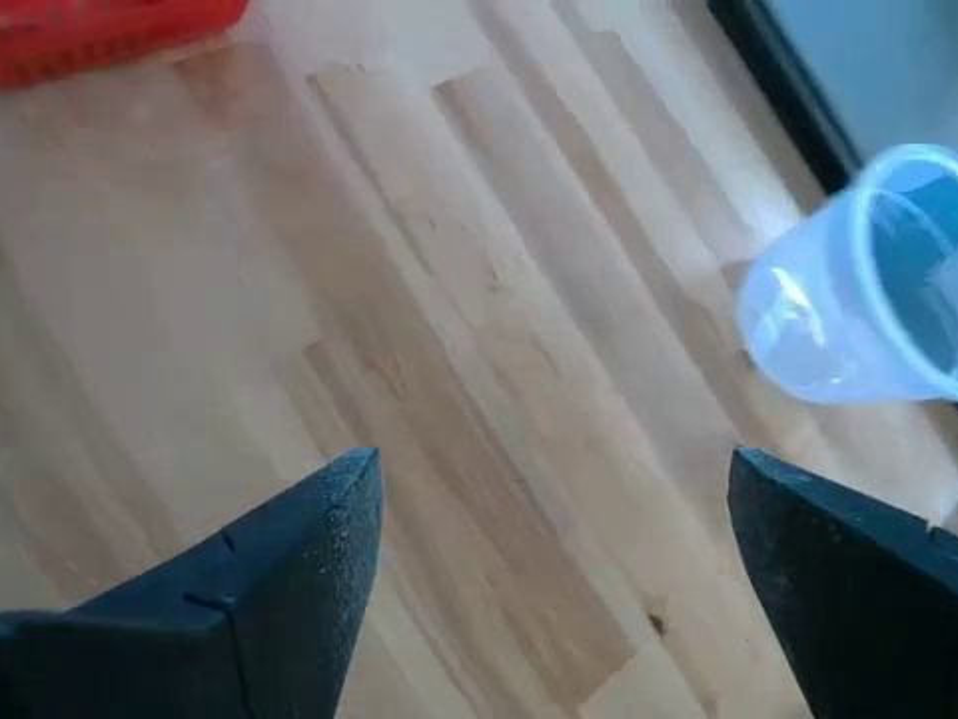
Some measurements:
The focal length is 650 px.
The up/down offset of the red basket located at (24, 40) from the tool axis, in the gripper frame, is 7.9 cm up.
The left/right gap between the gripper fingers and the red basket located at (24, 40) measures 15.6 cm to the left.
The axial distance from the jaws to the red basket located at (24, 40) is 11.9 cm.
